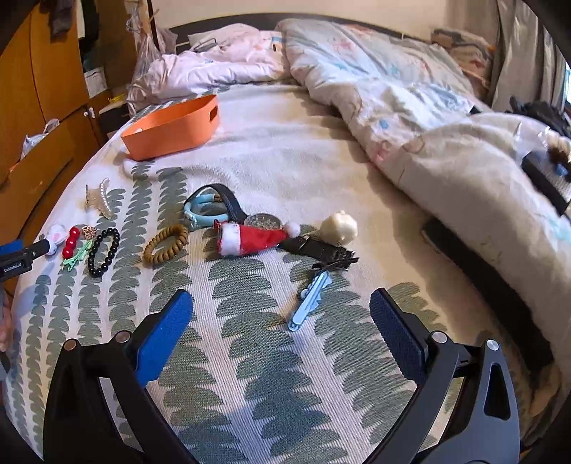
> Suppose the image were accidentally flipped left-to-right. On which side of centre would the orange basket @ (x=181, y=126) then be, left or right?
right
> Would shoving the orange basket @ (x=181, y=126) rightward bring it closer to the middle of the picture?
yes
